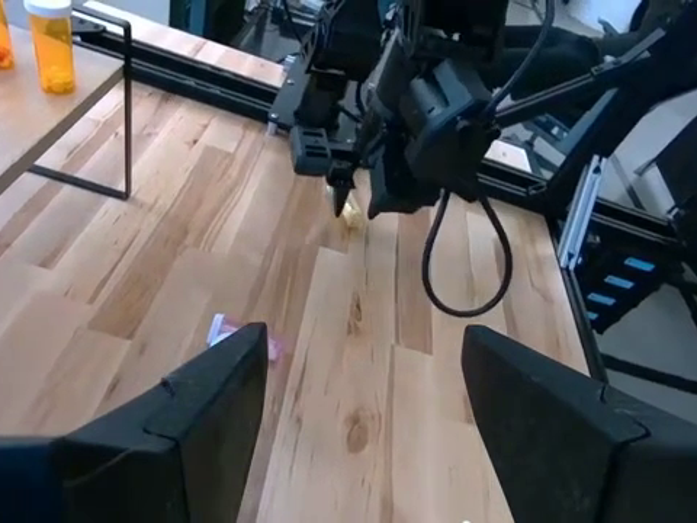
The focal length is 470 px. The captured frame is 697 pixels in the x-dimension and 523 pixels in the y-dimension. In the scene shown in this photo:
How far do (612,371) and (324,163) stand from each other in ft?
5.440

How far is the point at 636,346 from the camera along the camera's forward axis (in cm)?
189.4

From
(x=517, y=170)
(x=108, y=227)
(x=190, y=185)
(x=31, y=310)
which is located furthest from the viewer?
(x=517, y=170)

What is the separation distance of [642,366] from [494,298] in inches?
64.81

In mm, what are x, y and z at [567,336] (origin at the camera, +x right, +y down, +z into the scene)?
(246, 84, 536)

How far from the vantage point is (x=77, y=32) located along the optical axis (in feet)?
2.036

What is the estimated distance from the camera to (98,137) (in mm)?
527

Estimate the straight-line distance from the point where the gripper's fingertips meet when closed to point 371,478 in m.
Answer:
0.292

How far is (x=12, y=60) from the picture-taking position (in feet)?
1.079

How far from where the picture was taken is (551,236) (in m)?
0.668

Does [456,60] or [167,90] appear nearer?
[456,60]

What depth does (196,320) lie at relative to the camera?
16.00 inches

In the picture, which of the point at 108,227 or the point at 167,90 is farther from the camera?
the point at 167,90

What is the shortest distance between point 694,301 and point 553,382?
2.672m

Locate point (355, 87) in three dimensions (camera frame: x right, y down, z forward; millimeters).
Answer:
(8, -234, 637)

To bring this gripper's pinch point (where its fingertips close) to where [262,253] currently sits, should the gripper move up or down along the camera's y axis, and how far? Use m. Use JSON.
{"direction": "up", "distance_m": 0.028}

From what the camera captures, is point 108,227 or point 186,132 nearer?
point 108,227

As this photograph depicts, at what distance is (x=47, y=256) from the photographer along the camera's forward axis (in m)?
0.402

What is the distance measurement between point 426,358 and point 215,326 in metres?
0.202

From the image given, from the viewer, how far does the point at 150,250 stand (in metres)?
0.441

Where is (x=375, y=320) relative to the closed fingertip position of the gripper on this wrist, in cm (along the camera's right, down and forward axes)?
(2.0, 3.9, 36.0)

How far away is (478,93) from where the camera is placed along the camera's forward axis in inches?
14.10

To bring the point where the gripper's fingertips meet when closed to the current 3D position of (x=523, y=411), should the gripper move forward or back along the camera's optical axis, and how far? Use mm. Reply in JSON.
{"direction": "back", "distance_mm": 29}

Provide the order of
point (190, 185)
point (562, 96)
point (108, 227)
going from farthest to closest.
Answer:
point (562, 96) → point (190, 185) → point (108, 227)

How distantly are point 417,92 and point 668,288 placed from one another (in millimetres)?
2377

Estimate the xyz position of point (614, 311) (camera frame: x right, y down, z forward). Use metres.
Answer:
(0.445, 0.084, 0.797)

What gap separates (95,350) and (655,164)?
326.0 cm
